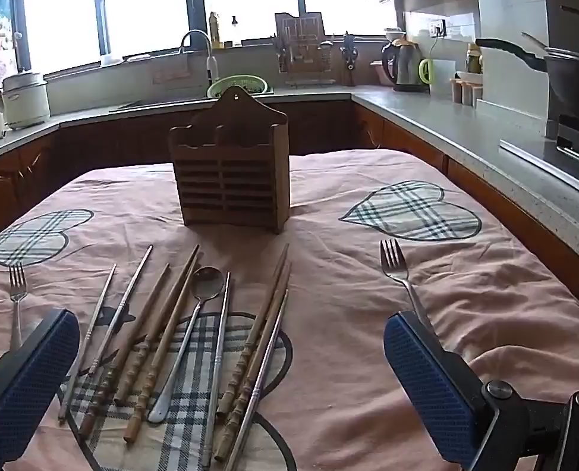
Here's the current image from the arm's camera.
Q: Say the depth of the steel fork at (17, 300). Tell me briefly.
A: Around 311 mm.
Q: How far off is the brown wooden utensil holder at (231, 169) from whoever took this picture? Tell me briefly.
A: The camera is 429 mm from the brown wooden utensil holder at (231, 169).
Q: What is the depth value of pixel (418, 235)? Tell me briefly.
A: That's 422 mm.
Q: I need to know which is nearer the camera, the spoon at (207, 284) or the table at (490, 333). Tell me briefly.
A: That's the table.
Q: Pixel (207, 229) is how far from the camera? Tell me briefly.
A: 466 mm from the camera.
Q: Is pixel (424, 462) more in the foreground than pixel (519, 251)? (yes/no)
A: Yes
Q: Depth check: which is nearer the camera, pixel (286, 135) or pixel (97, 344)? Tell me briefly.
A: I'd say pixel (97, 344).
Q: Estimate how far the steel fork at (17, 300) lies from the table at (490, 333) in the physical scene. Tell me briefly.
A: My estimate is 458 mm.
